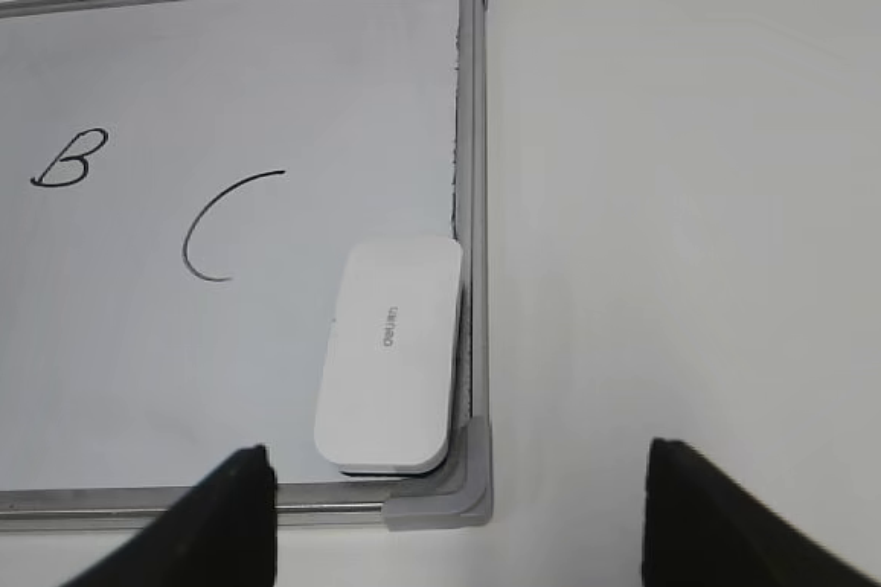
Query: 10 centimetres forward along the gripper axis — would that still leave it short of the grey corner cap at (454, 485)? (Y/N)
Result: Y
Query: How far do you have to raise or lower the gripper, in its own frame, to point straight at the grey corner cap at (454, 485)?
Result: down by 12.7 centimetres
